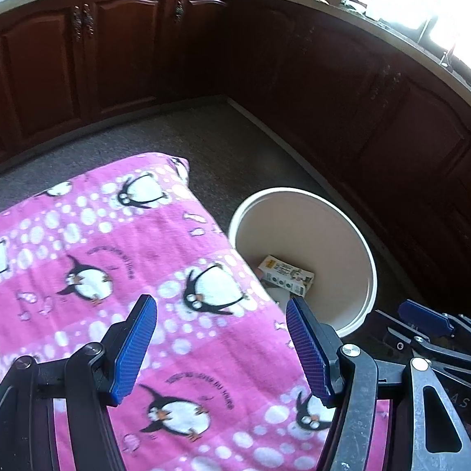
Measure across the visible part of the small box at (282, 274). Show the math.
True size ≈ 12.3 cm
Endpoints: (259, 265), (310, 286)
Size in the image = √((310 − 259)² + (286 − 265)²) = 55 px
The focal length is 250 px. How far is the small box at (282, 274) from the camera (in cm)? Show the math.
Distance = focal length × true size ÷ size in the image = 250 × 12.3 ÷ 55 = 55.9 cm
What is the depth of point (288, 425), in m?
0.156
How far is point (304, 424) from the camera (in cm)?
15.5
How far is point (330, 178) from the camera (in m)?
1.075
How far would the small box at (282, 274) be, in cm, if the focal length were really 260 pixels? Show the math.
Distance = focal length × true size ÷ size in the image = 260 × 12.3 ÷ 55 = 58.1 cm
